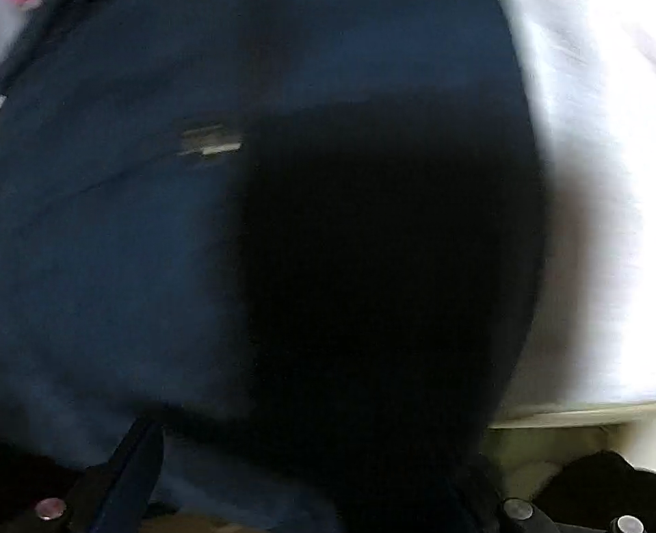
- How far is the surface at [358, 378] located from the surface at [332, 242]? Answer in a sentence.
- The surface at [358, 378] and the surface at [332, 242] sit about 3.0 cm from each other.
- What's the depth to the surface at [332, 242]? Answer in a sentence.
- The z-distance from the camera to the surface at [332, 242] is 9.2 cm.
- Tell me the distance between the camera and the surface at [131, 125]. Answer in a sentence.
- The surface at [131, 125] appears at a camera distance of 12.8 cm.
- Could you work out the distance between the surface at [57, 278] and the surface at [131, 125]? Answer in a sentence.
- From the surface at [57, 278] to the surface at [131, 125] it is 6.8 cm.
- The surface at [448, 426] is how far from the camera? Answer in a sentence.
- Measured from the camera, the surface at [448, 426] is 8.2 cm away.
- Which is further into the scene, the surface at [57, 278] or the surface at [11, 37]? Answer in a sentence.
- In this photo, of the surface at [57, 278] and the surface at [11, 37], the more distant one is the surface at [11, 37].
